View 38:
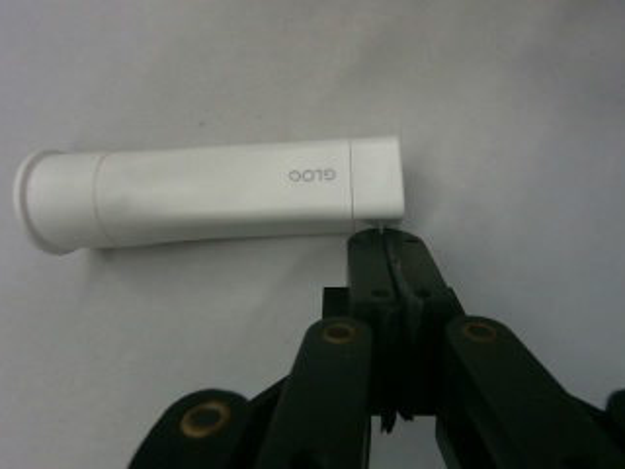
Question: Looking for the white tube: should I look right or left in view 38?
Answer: Left

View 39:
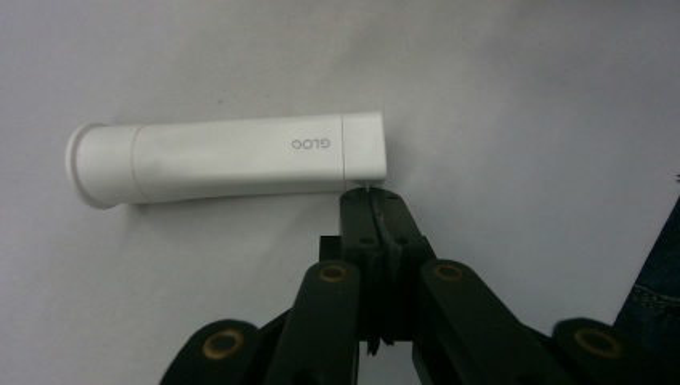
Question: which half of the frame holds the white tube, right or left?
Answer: Left

